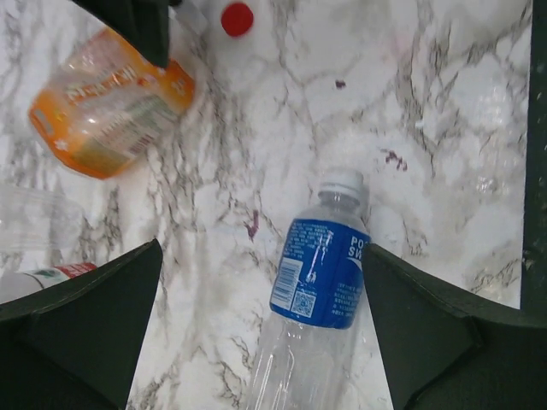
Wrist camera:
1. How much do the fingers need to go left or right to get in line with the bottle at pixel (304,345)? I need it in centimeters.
Right: 3.0 centimeters
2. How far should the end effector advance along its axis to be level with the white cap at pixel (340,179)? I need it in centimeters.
~10.1 centimeters
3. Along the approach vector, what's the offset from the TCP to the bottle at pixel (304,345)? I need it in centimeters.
~1.0 centimeters
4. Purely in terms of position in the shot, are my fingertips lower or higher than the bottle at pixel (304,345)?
Higher
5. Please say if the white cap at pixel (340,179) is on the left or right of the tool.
Right
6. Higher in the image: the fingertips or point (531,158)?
Point (531,158)
